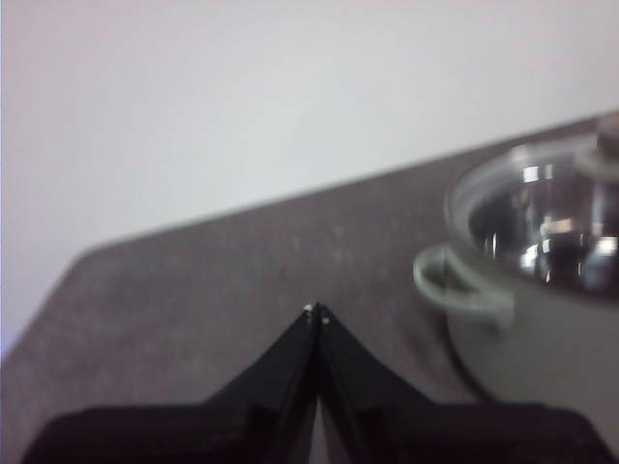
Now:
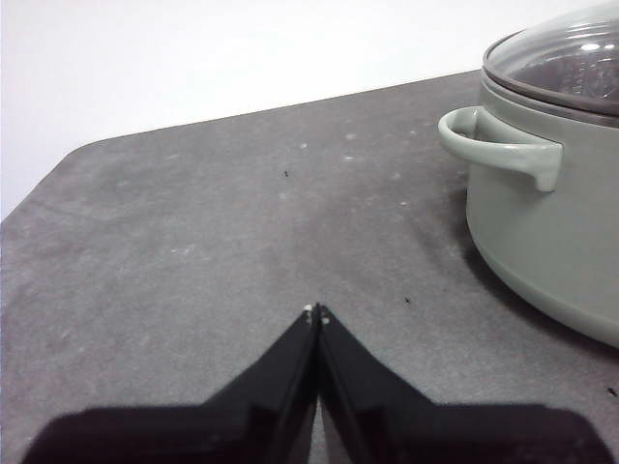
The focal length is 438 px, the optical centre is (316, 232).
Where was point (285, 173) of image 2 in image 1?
[281, 275]
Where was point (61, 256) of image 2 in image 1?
[78, 377]
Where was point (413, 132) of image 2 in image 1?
[396, 226]
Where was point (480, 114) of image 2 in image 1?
[447, 256]
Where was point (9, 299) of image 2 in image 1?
[33, 426]
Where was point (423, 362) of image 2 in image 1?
out of view
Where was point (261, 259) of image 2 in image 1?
hidden
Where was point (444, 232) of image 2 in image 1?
[430, 335]
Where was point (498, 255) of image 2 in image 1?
[477, 372]
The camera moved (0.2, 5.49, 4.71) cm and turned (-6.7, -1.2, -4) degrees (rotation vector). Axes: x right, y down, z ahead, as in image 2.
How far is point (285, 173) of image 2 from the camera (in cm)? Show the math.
In image 1: (281, 275)
Lens distortion: small
Corrected for the turn = (281, 275) rotated by (6.7, 1.2, 4) degrees = (289, 221)
Disparity in y = 221 − 173 = 48 px
Pixels from centre = 221 − 232 = -11 px
Depth = (focal length × move down − pixels from centre × move ahead) / disparity = (438 × 5.49 − (-11) × 4.71) / 48 = (2404.62 − (-51.81)) / 48 = 2456.43 / 48 = 51.2 cm
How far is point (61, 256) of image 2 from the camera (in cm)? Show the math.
In image 1: (78, 377)
Lens distortion: small
Corrected for the turn = (78, 377) rotated by (6.7, 1.2, 4) degrees = (89, 305)
Disparity in y = 305 − 256 = 49 px
Pixels from centre = 305 − 232 = 73 px
Depth = (focal length × move down − pixels from centre × move ahead) / disparity = (438 × 5.49 − 73 × 4.71) / 49 = (2404.62 − 343.83) / 49 = 2060.79 / 49 = 42.1 cm
